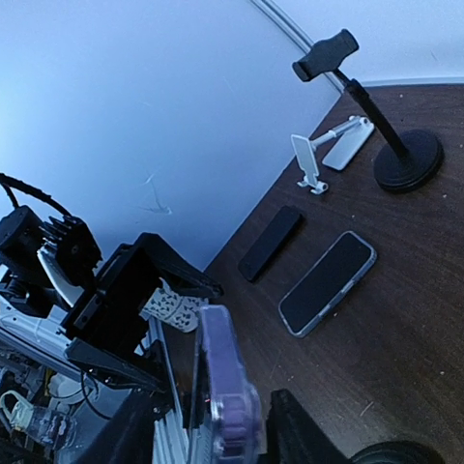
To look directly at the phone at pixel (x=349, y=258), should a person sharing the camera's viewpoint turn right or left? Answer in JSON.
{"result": "right"}
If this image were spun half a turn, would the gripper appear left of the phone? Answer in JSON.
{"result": "no"}
